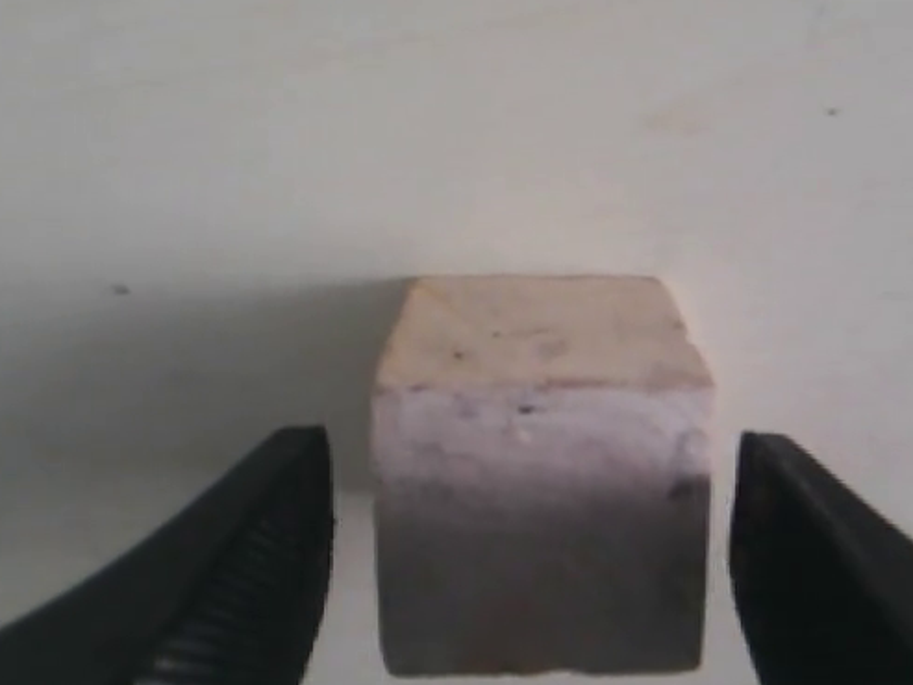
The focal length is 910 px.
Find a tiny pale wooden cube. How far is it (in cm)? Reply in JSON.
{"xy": [547, 473], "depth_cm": 10.4}
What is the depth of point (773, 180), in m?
0.14
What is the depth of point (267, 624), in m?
0.10
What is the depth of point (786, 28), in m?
0.13
